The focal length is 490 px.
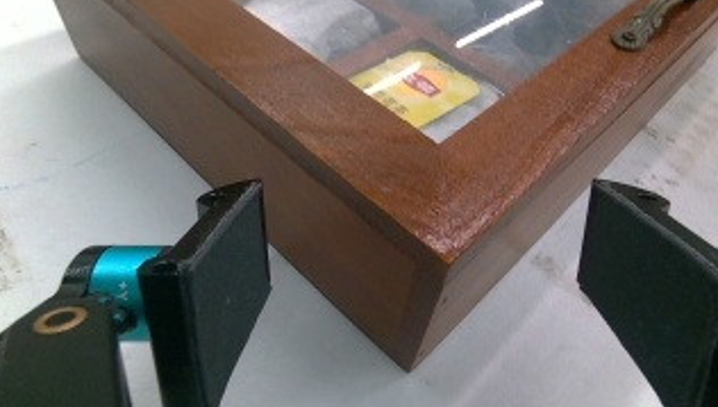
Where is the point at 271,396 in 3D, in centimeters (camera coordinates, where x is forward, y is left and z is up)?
(13.3, 2.3, -5.2)

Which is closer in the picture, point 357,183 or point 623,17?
point 357,183

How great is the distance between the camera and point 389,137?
0.12 meters

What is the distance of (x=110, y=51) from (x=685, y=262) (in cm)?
18.7

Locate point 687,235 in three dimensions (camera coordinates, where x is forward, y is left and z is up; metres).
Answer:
(0.078, -0.054, -0.005)

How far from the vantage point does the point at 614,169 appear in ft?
0.64

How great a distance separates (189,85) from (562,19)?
0.13m

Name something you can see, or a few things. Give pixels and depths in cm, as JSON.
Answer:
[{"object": "small metal latch", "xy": [657, 12], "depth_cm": 15.4}]

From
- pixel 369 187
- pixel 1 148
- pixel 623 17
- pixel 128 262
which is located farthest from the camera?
pixel 1 148

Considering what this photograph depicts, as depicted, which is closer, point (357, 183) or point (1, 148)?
point (357, 183)

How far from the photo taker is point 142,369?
12.2 cm

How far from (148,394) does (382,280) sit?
0.206 ft

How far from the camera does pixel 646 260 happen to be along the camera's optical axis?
8.3 cm

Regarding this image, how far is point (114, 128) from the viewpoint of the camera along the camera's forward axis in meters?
0.19

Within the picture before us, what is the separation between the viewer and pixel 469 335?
147 millimetres

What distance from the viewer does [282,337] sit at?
14.4cm

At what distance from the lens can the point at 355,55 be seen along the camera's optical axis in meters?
0.15

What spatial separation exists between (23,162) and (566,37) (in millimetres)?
195
